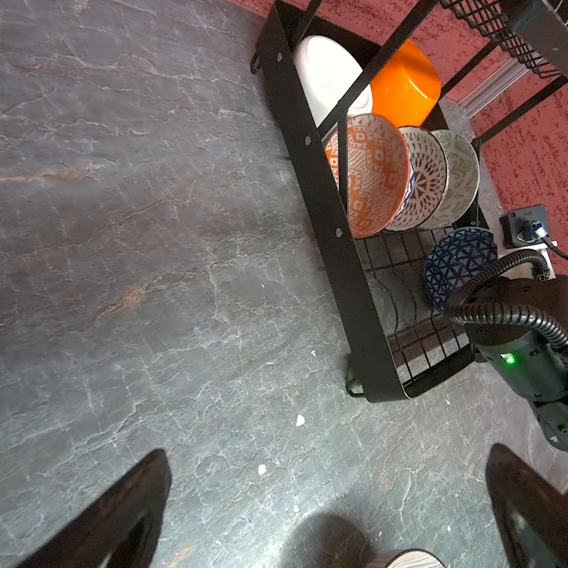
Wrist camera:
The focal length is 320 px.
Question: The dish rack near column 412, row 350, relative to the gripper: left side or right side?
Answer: Right, as far as I can tell.

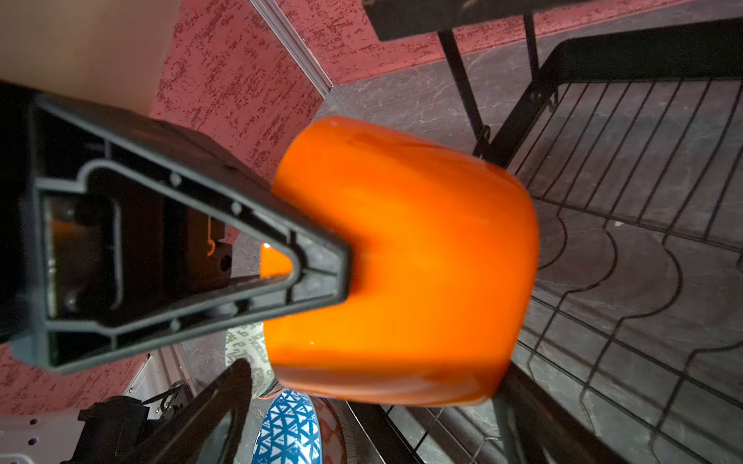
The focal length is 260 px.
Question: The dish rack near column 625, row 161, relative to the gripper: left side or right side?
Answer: Right, as far as I can tell.

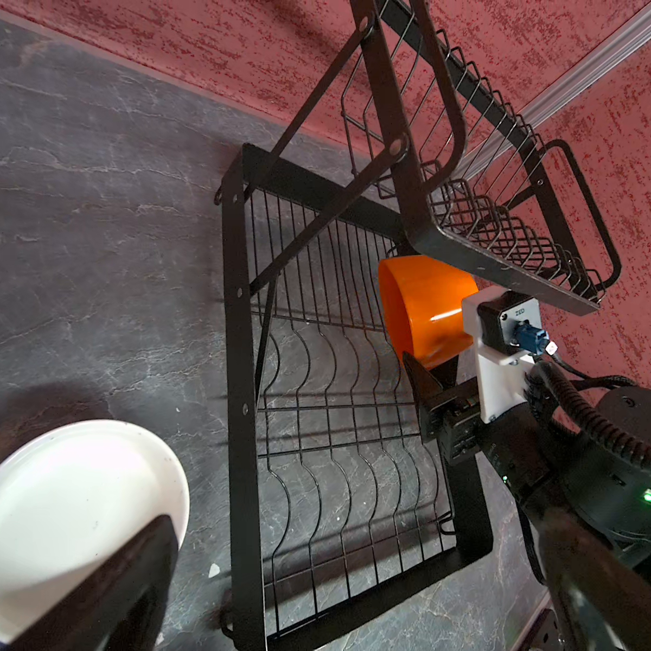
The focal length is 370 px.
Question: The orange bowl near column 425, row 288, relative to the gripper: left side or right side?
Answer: Right, as far as I can tell.

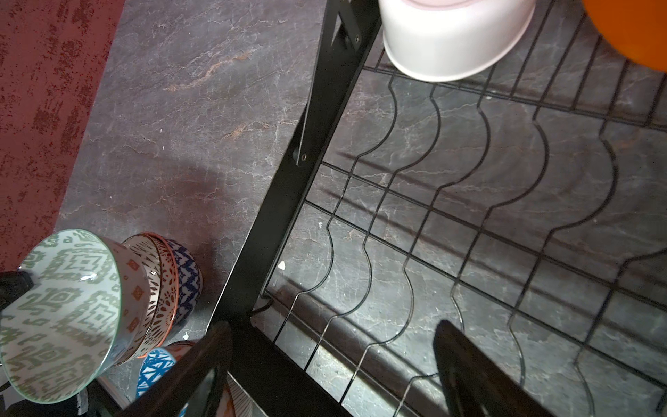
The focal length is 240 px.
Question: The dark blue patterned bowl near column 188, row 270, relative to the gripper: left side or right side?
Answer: Left, as far as I can tell.

